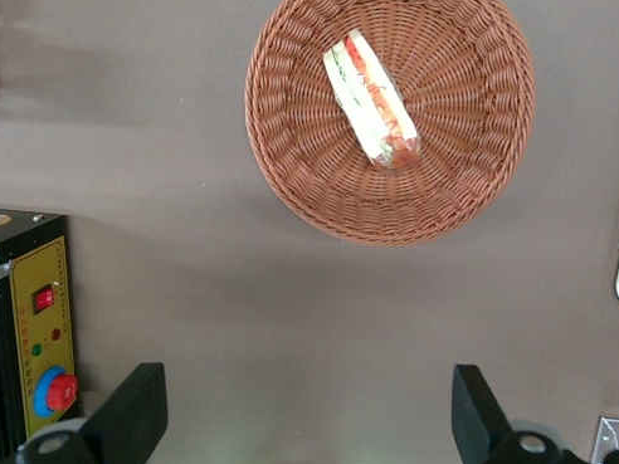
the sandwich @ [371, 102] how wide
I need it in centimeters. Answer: About 5.0 cm
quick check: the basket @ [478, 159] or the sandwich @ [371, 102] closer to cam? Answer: The sandwich
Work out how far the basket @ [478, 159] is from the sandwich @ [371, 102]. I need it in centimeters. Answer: About 15.7 cm
